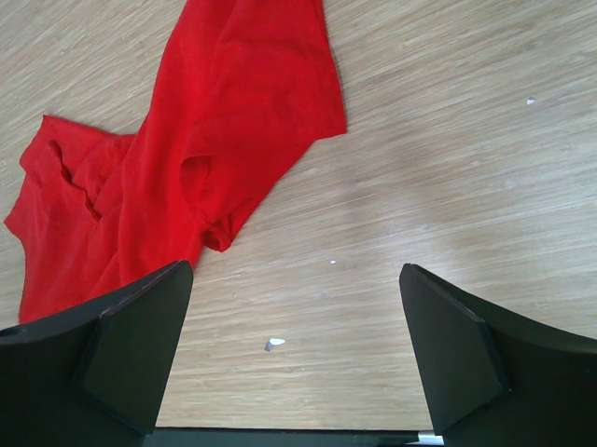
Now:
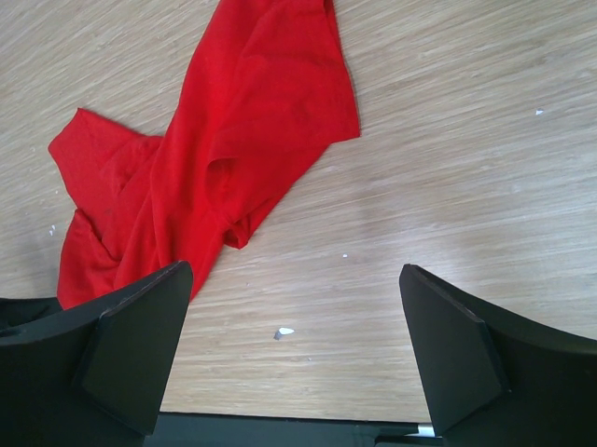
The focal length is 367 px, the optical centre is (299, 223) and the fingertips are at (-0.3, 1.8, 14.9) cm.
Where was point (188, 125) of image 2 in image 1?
[162, 120]
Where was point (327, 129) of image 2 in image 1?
[311, 125]
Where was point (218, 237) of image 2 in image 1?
[197, 238]
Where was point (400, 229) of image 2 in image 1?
[389, 232]
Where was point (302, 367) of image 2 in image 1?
[296, 378]
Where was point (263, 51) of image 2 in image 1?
[242, 37]
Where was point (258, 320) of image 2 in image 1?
[248, 332]
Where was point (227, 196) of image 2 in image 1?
[204, 194]
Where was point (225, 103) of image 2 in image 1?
[201, 96]
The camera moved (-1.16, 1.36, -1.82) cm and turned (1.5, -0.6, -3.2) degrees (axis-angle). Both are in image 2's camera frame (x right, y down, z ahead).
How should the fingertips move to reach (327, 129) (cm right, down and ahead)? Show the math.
Same point in image 1: (311, 125)
Lens distortion: too large to triangulate
Estimated depth ≈ 32.2 cm
Right of the camera = (x − centre x) × depth ÷ focal length = (327 − 299) × 32.2 ÷ 367 = 2.5 cm
Down from the camera = (y − centre y) × depth ÷ focal length = (129 − 223) × 32.2 ÷ 367 = -8.2 cm
Offset = (right, down, depth) − fingertips = (2.5, -8.2, 32.2) − (-0.3, 1.8, 14.9) = (2.8, -10.0, 17.3) cm
Would the fingertips close on that exact spot? no
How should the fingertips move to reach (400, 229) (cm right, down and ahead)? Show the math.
Same point in image 1: (389, 232)
Lens distortion: small
Corrected for the turn = (389, 232) rotated by (-1.5, 0.6, 3.2) degrees = (392, 247)
Disparity in y = 247 − 229 = 18 px
Pixels from centre = 247 − 223 = 24 px
Depth = (focal length × move down − pixels from centre × move ahead) ÷ disparity = (367 × 1.36 − 24 × (-1.82)) ÷ 18 = (499.12 − (-43.68)) ÷ 18 = 542.8 ÷ 18 = 30.2 cm
Right of the camera = (x − centre x) × depth ÷ focal length = (400 − 299) × 30.2 ÷ 367 = 8.3 cm
Down from the camera = (y − centre y) × depth ÷ focal length = (229 − 223) × 30.2 ÷ 367 = 0.5 cm
Offset = (right, down, depth) − fingertips = (8.3, 0.5, 30.2) − (-0.3, 1.8, 14.9) = (8.6, -1.3, 15.3) cm
Would the fingertips close on that exact spot? no
